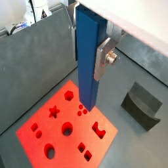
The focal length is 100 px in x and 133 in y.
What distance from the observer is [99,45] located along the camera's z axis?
0.389 ft

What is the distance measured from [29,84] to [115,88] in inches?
14.45

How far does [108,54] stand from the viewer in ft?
0.386

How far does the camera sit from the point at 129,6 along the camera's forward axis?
6.7 cm

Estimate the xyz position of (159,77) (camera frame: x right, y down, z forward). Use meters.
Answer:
(0.391, -0.026, 0.511)

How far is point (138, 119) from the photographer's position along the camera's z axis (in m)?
0.390

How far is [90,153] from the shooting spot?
0.300 meters

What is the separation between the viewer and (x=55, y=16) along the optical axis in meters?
0.440

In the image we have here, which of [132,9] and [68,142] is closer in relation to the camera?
[132,9]

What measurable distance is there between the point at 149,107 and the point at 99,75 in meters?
0.393

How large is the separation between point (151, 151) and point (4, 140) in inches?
19.96

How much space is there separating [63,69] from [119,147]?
1.070 feet

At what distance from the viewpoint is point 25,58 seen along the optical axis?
0.387 meters

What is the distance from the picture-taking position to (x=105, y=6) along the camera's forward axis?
75 mm

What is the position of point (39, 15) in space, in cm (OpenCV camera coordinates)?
(-23.5, -28.9, 56.6)

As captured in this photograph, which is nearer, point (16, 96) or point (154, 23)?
point (154, 23)

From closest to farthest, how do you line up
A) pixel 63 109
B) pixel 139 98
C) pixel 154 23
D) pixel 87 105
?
1. pixel 154 23
2. pixel 87 105
3. pixel 63 109
4. pixel 139 98
